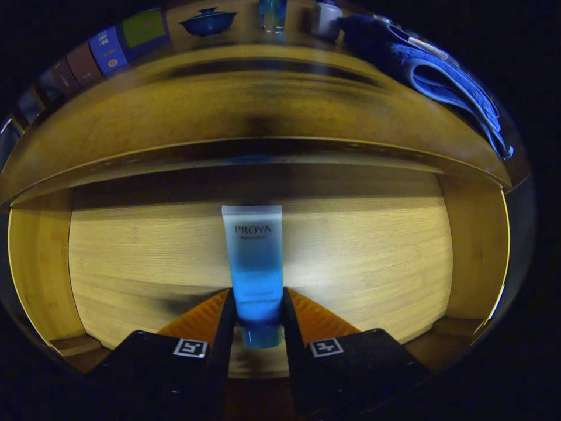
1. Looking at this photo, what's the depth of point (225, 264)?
13.5cm.
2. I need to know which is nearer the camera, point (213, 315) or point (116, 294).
Point (213, 315).
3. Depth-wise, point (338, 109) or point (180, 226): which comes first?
Point (338, 109).
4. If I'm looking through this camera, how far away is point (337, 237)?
14.9cm.
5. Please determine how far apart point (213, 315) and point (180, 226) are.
8.3cm.
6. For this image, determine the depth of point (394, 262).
15.5cm.
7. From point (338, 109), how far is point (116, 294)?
23.2cm.
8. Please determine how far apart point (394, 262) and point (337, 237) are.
7.2cm.
